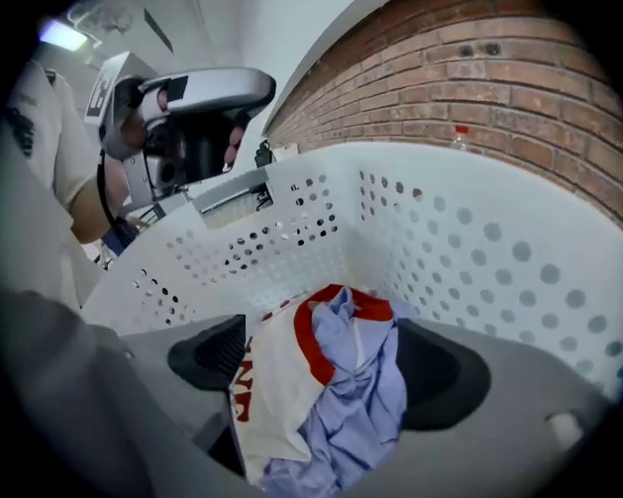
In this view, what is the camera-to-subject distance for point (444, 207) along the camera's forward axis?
0.067 metres

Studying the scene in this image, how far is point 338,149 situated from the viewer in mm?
132

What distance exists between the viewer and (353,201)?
15.8cm

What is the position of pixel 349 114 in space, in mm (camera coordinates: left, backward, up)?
(-190, -600, 696)

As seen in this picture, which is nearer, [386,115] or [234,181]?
[234,181]

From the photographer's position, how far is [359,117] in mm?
556

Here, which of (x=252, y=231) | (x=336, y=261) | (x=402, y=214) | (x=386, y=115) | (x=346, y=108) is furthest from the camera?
(x=346, y=108)

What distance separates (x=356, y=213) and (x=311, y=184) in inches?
2.36

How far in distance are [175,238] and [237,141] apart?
12.0cm

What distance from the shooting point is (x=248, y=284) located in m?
0.188

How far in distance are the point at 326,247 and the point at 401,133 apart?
1.900ft

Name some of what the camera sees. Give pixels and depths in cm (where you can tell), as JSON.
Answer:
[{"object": "red collar", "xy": [311, 348], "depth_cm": 13.8}, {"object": "basket", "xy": [470, 243]}, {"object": "lilac shirt", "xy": [363, 403]}]

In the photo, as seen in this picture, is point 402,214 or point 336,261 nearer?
point 402,214

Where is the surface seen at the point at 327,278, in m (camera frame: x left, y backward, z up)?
(-0.024, -0.225, -0.045)

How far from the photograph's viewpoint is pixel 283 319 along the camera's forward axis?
0.184m

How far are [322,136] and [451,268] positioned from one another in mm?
1222

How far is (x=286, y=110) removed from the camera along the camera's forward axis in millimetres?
1281

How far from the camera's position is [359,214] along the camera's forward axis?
0.528 feet
